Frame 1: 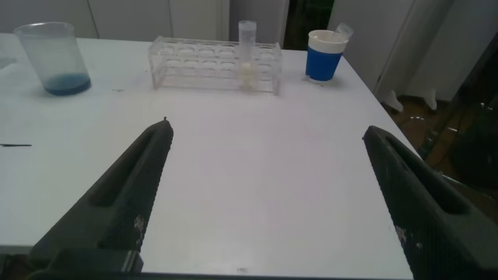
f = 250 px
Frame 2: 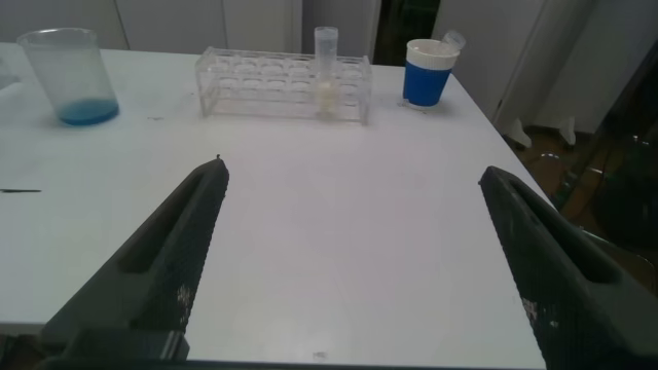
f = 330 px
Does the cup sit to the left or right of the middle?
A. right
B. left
B
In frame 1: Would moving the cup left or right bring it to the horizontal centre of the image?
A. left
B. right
A
